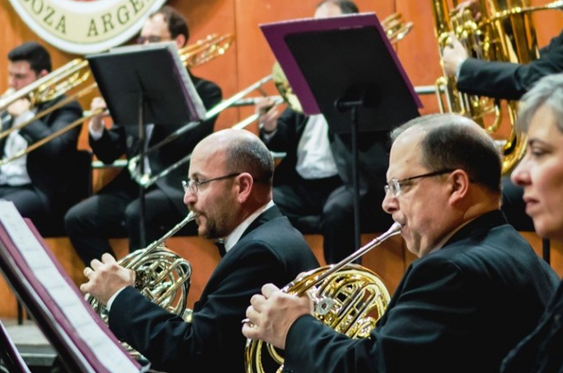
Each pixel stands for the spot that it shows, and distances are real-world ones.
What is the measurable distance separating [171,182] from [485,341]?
3497mm

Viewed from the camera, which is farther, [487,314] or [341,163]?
[341,163]

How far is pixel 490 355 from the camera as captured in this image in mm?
2199

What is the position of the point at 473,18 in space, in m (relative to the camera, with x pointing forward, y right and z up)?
(4.67, 0.80, 0.70)

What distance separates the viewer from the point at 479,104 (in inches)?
191

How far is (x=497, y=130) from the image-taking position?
5377mm

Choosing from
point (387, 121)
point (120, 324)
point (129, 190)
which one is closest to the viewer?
point (120, 324)

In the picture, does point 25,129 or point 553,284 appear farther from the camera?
point 25,129

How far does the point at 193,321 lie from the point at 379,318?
594 mm

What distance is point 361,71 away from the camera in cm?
421

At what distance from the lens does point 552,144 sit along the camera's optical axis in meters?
1.78

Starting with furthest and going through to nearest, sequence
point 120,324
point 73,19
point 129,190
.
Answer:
point 73,19 > point 129,190 > point 120,324

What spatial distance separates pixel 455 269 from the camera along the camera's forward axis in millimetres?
2182

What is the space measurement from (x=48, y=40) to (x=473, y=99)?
10.3 ft

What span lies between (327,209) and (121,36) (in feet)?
7.73

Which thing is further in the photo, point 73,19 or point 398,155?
point 73,19

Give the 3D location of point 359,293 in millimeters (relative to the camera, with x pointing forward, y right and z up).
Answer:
(2683, 187, -255)

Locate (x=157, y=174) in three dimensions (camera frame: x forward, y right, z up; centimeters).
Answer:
(564, -63, 6)

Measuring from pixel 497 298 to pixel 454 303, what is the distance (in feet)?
0.30

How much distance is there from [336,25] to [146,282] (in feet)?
4.25

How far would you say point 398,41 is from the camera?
5.76 metres

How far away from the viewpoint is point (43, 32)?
274 inches

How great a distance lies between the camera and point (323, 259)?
512 cm
